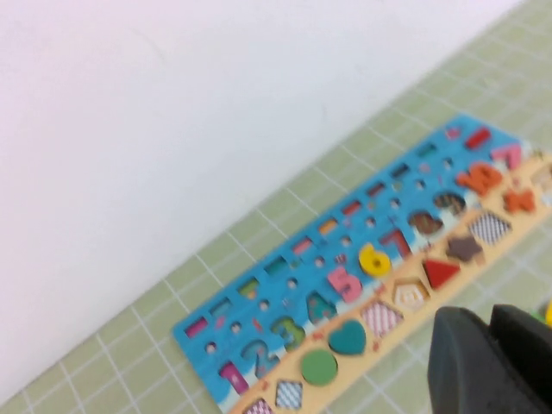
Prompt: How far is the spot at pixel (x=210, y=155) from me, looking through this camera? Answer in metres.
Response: 0.603 metres

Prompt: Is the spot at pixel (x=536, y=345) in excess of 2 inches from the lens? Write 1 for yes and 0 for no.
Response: 1

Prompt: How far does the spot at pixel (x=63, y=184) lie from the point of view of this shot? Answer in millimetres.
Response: 518 millimetres

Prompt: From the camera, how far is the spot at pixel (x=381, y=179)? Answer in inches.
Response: 25.3 inches

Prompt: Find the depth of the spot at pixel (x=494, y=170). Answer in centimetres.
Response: 60.1 centimetres

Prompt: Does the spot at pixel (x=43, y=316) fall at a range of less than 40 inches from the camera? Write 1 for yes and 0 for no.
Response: 1

